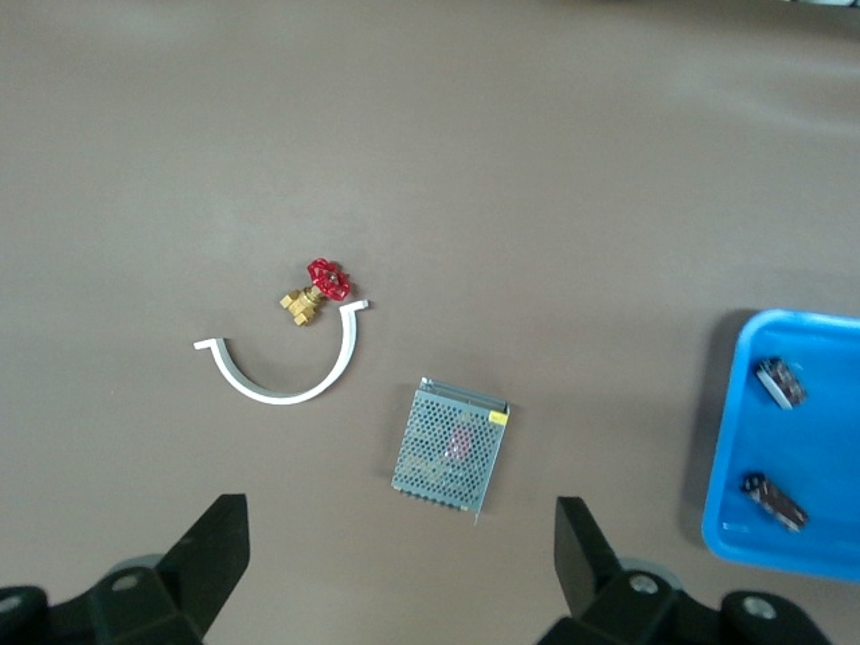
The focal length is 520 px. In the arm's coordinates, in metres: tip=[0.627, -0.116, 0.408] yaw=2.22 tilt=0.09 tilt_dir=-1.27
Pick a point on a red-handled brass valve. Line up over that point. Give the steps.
Red-handled brass valve: pixel (329, 282)
Spot straight below the gripper: (457, 363)
Error right in the image ≈ -0.128 m
Error up in the image ≈ 0.089 m
Image right, in the arm's axes = (cos(yaw), sin(yaw)) = (cos(2.22), sin(2.22)) = (-0.605, 0.797)
Image up, in the arm's axes = (-sin(yaw), cos(yaw)) = (-0.797, -0.605)
Move = error right · image right + error up · image up = -0.128 · (-0.605, 0.797) + 0.089 · (-0.797, -0.605) = (0.007, -0.156) m
New position = tip + move = (0.627, -0.116) + (0.007, -0.156) = (0.634, -0.272) m
Length of the move = √(0.007² + (-0.156)²) = 0.156 m
Lined up to begin with (within 0.02 m)? 0.156 ≥ 0.02, so no
